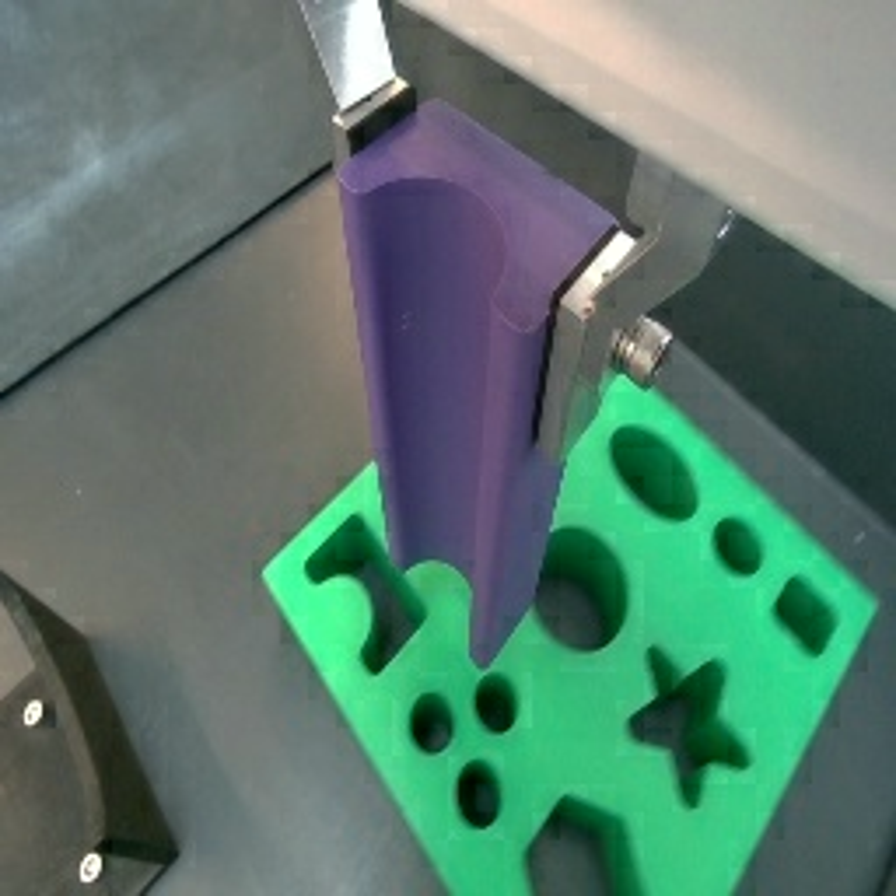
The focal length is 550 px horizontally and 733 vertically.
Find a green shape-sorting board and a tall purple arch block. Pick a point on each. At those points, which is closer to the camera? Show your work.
Green shape-sorting board: pixel (715, 614), depth: about 27.9 cm
Tall purple arch block: pixel (460, 243), depth: about 13.2 cm
Comparison: 13.2 < 27.9
Closer to the camera: tall purple arch block
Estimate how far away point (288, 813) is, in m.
0.286
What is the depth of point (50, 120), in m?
0.401
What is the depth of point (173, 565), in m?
0.344
